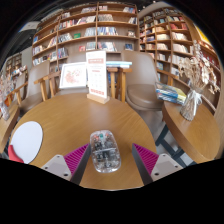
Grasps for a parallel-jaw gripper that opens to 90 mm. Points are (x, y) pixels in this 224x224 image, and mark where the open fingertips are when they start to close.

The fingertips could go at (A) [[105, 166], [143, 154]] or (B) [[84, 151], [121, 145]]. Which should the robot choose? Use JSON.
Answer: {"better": "B", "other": "finger_hits_object"}

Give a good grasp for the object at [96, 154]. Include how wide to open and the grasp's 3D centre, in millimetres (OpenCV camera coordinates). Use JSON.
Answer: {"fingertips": [[87, 156], [121, 150]], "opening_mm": 72, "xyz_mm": [-15, 86, 163]}

